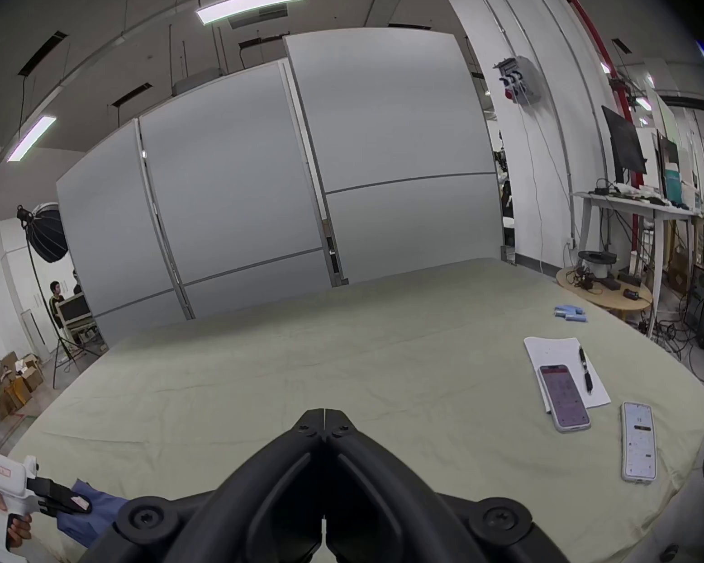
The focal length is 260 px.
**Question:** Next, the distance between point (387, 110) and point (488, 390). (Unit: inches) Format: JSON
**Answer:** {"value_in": 60.1}

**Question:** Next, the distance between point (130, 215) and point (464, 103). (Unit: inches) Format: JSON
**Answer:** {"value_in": 91.6}

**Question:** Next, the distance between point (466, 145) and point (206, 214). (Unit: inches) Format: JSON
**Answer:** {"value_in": 66.2}

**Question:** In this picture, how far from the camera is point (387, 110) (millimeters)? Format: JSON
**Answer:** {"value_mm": 1333}

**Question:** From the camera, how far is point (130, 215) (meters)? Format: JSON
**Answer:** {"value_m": 1.235}

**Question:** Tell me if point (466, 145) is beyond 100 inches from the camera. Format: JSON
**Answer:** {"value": false}

